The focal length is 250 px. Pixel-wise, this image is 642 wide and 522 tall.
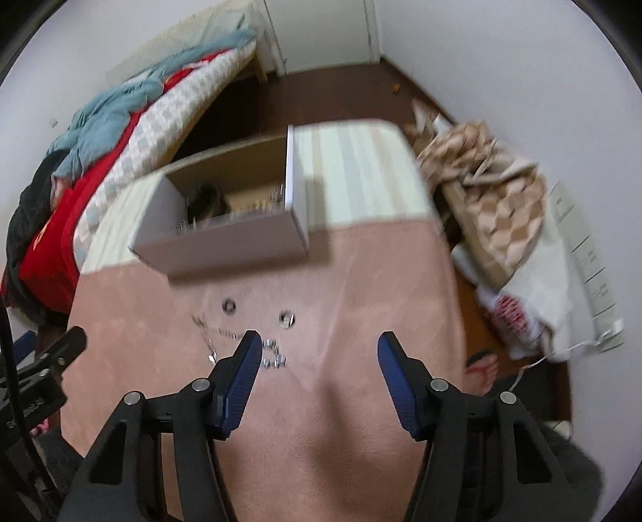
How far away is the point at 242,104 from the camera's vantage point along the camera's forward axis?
4.710 ft

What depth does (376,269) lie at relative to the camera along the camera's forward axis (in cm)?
21.8

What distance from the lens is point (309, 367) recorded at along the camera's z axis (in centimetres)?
19.0

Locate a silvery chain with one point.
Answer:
(206, 336)

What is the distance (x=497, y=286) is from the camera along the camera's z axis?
0.461 m

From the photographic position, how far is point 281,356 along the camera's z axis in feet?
0.648

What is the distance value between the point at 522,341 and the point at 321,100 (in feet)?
5.067

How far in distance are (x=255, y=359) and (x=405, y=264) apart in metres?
0.162

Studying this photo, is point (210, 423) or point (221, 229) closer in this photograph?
point (210, 423)

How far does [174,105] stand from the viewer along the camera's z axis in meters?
0.591

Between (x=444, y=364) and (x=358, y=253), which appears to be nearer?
(x=444, y=364)

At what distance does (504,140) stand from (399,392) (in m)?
0.923

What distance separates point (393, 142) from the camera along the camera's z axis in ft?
0.930

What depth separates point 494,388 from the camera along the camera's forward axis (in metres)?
0.464

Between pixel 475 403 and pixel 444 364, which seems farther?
pixel 444 364

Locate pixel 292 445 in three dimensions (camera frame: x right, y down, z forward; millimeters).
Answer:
(-22, 137, 162)

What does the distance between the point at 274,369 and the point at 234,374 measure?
0.120 meters

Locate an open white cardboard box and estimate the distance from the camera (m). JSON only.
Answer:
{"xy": [225, 245], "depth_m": 0.211}

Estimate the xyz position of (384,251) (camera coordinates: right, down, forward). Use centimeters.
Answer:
(6.1, -2.0, 22.5)
